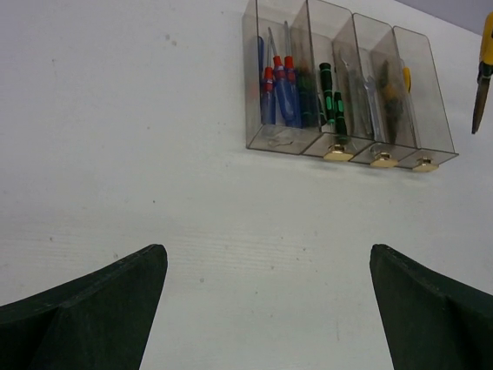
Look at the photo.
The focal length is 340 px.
The remaining forward travel before the fingers are even with the bins located at (278, 140) is 257 millimeters.
The fingertips would draw even with the hanging pliers located at (485, 70) after a forward move of 299 millimeters.
Measured sideways from the fingers, the position of the bins located at (278, 140) is 4 millimeters right.
Relative to the gripper, the hanging pliers located at (485, 70) are on the right.
